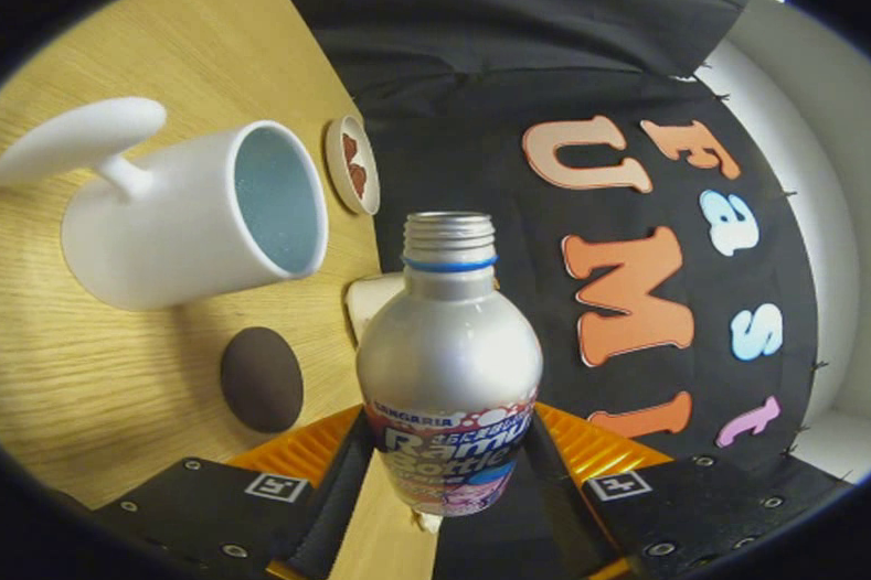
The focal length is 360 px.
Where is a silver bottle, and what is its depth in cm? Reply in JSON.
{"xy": [452, 352], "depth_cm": 10.2}
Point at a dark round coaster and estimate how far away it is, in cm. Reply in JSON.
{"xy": [259, 371], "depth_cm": 21.5}
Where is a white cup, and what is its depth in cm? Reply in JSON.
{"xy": [195, 222], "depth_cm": 9.2}
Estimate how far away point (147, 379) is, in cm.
11.4
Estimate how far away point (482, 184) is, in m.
0.676
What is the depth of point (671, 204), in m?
0.633
